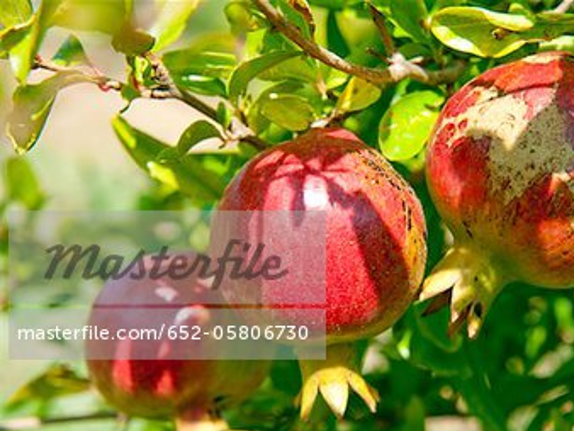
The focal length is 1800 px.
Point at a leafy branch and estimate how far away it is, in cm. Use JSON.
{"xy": [155, 92], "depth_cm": 68.2}
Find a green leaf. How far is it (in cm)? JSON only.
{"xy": [168, 170], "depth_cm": 77.0}
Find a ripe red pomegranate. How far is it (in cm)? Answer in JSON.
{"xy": [352, 245], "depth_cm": 63.6}
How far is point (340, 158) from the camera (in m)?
0.654
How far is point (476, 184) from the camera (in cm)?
63.8
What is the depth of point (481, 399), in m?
0.817
